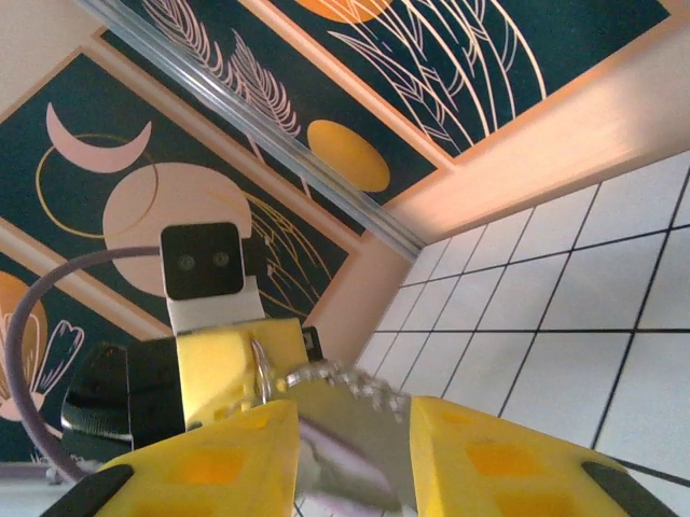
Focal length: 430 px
Query: In this image, which is closer: the spot at pixel (582,304) or the spot at pixel (621,477)?
Result: spot at pixel (621,477)
Query: In this image, which is closer: the spot at pixel (510,368) or the spot at pixel (490,252)?
Result: spot at pixel (510,368)
Query: In this image, which is closer: the spot at pixel (217,138) or the spot at pixel (598,318)?
Result: spot at pixel (598,318)
Query: I'd like the distance from the camera to the spot at pixel (53,176). (Unit: inches) Just the number.
Result: 27.9
Query: Compute the norm of the vector from the spot at pixel (621,477) to the spot at pixel (490,252). (Unit: inches) Just the number.
Result: 22.4
Query: how far away is the spot at pixel (53,176) from the spot at pixel (510,368)
(Unit: inches) Just the number.
Result: 29.8
